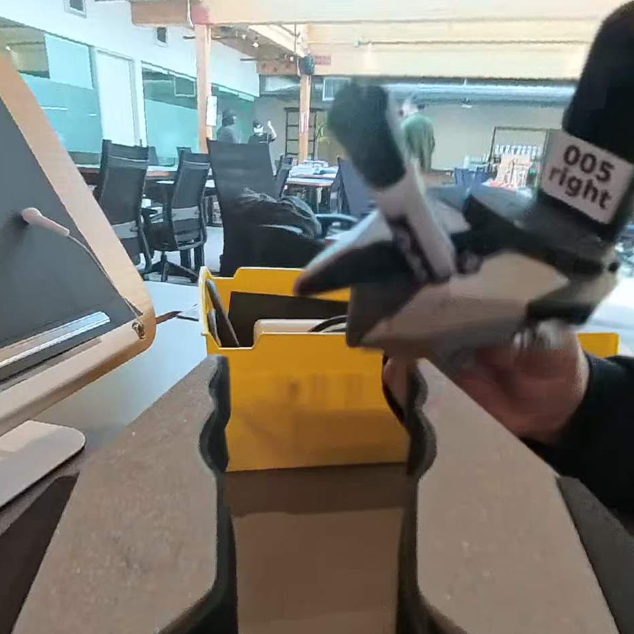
How far does the yellow bin at (304, 410) lie from the point of view of this shot in inches?
13.8in
How far does the brown table at (304, 569) lie from the point of view of this shot in inches?
10.6in
How far does the spot at pixel (402, 150) lie from the point of view of this shot in inches?
6.5in
How far does the spot at pixel (385, 229) lie from the point of view of this shot in inches?
8.1in
How far does the spot at pixel (531, 507) lie from the point of view of this shot in inches?
3.2in
